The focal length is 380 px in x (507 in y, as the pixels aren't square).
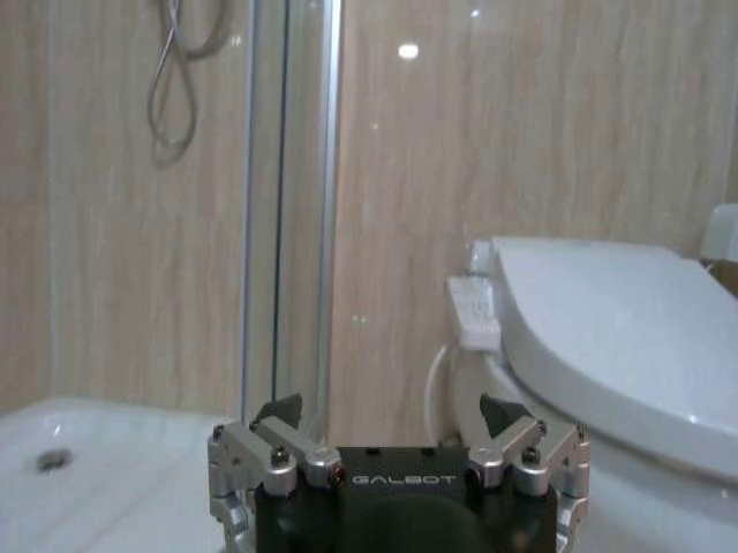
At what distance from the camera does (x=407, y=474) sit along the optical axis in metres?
0.14

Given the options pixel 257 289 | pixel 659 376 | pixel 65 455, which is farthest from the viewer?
pixel 65 455

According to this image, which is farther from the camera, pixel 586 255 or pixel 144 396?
pixel 144 396

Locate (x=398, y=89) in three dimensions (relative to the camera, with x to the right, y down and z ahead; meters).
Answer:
(0.065, -0.410, 1.072)

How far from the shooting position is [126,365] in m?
1.13

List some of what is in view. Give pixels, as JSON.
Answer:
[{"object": "toilet", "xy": [525, 409]}]

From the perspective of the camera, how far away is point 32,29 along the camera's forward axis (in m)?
1.08

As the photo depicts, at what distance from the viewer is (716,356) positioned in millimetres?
490

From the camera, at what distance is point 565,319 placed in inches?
22.40

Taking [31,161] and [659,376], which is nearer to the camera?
[659,376]

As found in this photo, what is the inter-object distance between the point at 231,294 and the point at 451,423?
70.9 centimetres

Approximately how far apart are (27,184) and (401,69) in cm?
110.3

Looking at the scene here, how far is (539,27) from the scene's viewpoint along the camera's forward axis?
1.03m

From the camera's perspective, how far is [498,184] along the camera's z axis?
1.07 m

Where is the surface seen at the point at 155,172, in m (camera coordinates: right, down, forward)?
(-0.659, -0.244, 1.117)

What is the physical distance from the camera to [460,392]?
850 millimetres

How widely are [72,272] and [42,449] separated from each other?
1.268 feet

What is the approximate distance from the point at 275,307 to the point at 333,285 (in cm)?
39.7
